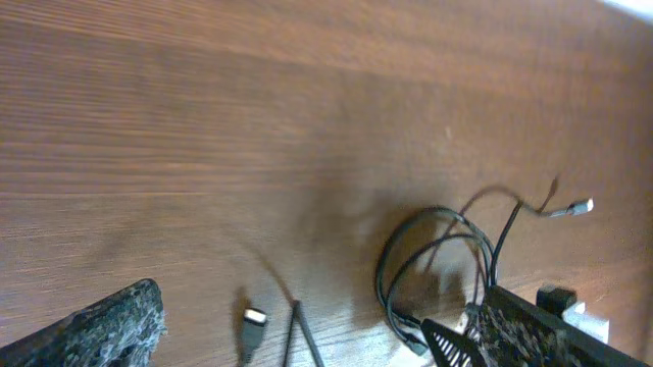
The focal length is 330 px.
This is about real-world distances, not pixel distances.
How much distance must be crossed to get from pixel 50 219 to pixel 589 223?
0.714 metres

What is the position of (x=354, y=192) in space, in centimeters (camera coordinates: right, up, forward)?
(2.5, -0.7, 31.9)

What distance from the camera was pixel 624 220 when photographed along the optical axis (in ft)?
2.046

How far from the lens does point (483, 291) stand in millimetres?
436

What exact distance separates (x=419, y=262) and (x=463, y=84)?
206 millimetres

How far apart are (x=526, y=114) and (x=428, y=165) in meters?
0.185

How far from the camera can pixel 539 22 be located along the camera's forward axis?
0.420 meters

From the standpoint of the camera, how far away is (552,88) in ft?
1.488

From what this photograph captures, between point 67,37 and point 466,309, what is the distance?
477 millimetres

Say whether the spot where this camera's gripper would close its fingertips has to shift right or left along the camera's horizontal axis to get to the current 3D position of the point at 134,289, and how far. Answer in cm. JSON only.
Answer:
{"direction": "left", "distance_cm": 4.8}

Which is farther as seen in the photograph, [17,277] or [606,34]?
[606,34]

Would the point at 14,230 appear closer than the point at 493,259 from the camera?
Yes

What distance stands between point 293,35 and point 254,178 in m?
0.121

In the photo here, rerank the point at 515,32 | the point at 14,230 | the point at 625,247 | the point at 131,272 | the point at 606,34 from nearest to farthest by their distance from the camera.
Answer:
the point at 14,230, the point at 131,272, the point at 515,32, the point at 606,34, the point at 625,247

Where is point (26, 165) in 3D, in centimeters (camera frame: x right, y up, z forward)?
(-18.5, 1.2, 20.1)

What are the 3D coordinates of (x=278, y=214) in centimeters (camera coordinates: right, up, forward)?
(-4.3, -2.6, 28.4)

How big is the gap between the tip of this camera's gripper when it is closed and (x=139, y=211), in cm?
19.2

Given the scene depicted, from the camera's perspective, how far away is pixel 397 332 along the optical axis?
36.8 centimetres

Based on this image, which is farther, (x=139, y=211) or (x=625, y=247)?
(x=625, y=247)

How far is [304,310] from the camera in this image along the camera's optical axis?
30.9cm

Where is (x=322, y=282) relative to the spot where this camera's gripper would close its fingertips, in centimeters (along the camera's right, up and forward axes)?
(-0.4, -6.0, 21.9)

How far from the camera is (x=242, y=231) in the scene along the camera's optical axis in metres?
0.271

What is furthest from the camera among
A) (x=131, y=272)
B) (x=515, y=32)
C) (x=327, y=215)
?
(x=515, y=32)

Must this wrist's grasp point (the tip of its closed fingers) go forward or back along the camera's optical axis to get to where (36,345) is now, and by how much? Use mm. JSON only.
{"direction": "back", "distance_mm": 37}

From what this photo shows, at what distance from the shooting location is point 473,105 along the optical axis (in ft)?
1.252

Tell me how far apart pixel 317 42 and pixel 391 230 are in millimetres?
197

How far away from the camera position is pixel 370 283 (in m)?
0.343
